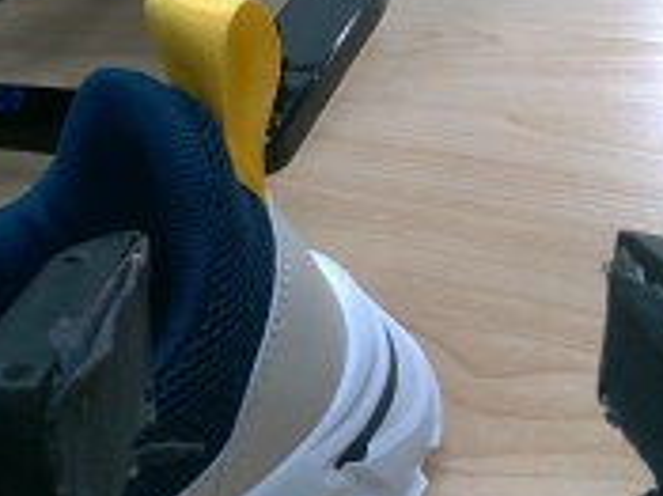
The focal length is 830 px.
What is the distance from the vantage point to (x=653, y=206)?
0.25 meters

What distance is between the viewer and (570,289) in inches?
9.05

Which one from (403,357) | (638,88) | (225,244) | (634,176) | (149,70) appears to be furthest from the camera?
(149,70)

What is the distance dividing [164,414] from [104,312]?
0.05 m

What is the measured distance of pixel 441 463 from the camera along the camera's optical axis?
0.20 meters

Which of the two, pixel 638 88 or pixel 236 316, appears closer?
pixel 236 316

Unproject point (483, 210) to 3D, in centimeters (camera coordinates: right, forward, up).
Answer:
(4.7, 25.9, 1.2)

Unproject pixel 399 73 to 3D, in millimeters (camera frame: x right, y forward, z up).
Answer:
(26, 323, 68)

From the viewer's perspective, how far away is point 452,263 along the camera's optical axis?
0.805 ft

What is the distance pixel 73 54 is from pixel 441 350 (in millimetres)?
251

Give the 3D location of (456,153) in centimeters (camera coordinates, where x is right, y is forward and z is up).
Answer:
(4.2, 28.2, 3.2)

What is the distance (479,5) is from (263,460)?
0.832 ft

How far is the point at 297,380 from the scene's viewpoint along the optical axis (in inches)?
6.12

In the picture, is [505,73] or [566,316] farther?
[505,73]

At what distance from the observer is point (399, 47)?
336 millimetres

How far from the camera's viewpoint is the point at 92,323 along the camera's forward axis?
0.260 ft

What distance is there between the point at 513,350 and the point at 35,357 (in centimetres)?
16.5

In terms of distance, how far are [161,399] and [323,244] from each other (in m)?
0.13

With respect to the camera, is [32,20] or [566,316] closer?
[566,316]

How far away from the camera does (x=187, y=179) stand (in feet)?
0.44

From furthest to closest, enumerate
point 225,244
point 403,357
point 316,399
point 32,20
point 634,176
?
point 32,20 → point 634,176 → point 403,357 → point 316,399 → point 225,244

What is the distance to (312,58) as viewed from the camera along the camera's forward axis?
0.32m

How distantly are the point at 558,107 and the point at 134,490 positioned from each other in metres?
0.21
